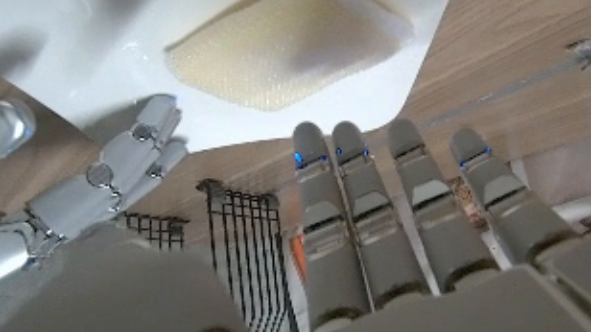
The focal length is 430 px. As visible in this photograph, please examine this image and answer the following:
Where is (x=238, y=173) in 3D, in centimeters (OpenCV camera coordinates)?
(-5.9, 0.9, 48.5)

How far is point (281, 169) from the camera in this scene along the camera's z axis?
0.49 meters

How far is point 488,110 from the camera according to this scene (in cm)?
38.3

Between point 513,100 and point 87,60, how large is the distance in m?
0.33

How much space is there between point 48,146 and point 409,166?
1.057 feet

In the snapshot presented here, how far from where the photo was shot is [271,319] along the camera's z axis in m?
0.54

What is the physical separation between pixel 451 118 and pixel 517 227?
0.32 m

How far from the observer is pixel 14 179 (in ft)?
1.38

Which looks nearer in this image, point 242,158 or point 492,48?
point 492,48

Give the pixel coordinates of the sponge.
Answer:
[290,31]

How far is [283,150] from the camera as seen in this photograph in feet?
1.41

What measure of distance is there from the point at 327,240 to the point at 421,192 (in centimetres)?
3.0

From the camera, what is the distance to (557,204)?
0.54 metres

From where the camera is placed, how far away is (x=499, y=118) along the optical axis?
16.02 inches

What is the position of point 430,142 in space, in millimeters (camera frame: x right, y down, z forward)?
(151, -23, 458)

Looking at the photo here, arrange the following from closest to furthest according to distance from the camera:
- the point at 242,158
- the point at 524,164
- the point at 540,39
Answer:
the point at 540,39, the point at 242,158, the point at 524,164

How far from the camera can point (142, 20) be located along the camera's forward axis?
188 millimetres
